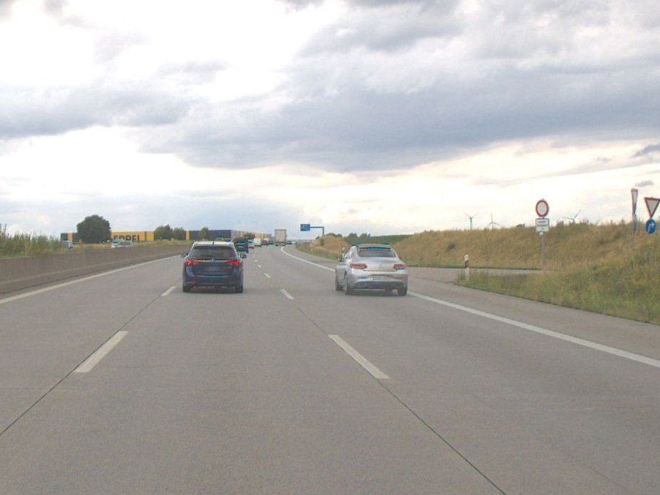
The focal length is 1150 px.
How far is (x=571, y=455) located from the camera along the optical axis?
28.4ft

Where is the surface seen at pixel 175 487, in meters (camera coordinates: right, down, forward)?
(-0.97, 1.42, 7.14)

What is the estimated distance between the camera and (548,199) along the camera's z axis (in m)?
51.4

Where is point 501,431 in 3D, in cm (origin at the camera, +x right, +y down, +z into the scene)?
(140, 144, 958)

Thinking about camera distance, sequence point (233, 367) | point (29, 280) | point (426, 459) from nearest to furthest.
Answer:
1. point (426, 459)
2. point (233, 367)
3. point (29, 280)

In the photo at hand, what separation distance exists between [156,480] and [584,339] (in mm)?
12783

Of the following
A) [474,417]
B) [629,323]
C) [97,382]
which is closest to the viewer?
[474,417]

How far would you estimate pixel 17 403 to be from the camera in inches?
422

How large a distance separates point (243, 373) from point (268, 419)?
3.39m

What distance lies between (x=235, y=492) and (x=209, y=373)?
6498mm

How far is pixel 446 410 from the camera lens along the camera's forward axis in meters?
10.9

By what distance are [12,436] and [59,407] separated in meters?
1.52

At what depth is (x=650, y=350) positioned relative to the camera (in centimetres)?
1735

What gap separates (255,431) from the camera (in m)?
9.31

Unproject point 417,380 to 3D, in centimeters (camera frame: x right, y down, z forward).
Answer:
(97, 142, 1303)

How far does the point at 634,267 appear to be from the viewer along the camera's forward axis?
1441 inches

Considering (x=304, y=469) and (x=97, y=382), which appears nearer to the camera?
(x=304, y=469)

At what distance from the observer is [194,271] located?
31263mm

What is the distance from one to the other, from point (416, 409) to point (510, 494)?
3504 millimetres

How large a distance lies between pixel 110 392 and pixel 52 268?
2954 cm

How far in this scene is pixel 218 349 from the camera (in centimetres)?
1642

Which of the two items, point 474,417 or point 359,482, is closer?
point 359,482

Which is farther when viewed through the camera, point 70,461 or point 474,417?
point 474,417
